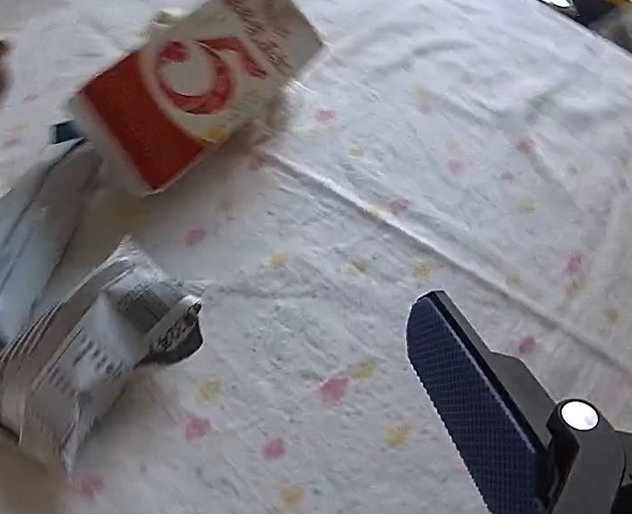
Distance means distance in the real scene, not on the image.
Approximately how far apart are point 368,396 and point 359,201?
0.090 m

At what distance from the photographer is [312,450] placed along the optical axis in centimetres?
17.5

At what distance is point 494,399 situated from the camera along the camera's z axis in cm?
8.7

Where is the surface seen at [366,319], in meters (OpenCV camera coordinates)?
(0.020, 0.024, 0.206)

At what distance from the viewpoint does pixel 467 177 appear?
9.94 inches

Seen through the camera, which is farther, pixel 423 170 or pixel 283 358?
pixel 423 170

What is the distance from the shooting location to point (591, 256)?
0.230 meters

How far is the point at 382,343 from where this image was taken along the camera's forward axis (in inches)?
7.88

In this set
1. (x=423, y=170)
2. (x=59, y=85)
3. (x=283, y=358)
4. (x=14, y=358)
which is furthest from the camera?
(x=59, y=85)

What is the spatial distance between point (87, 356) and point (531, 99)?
26.9 centimetres

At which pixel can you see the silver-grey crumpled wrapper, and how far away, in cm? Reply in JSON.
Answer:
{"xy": [83, 366], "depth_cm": 15.5}

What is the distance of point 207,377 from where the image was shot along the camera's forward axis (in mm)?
186

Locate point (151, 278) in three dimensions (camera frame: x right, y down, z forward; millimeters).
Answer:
(-52, 7, 169)

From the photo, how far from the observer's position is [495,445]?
0.085 meters

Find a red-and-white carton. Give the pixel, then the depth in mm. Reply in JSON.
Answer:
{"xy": [197, 94], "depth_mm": 208}

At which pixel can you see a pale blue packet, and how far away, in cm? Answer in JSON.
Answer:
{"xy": [30, 252], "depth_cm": 18.4}

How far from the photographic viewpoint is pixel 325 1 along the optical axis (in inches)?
13.45

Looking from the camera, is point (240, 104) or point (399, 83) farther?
point (399, 83)

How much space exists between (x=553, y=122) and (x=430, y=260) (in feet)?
0.425

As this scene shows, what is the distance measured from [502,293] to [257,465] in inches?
4.59

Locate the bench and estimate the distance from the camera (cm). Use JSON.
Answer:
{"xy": [452, 235], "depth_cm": 23.1}
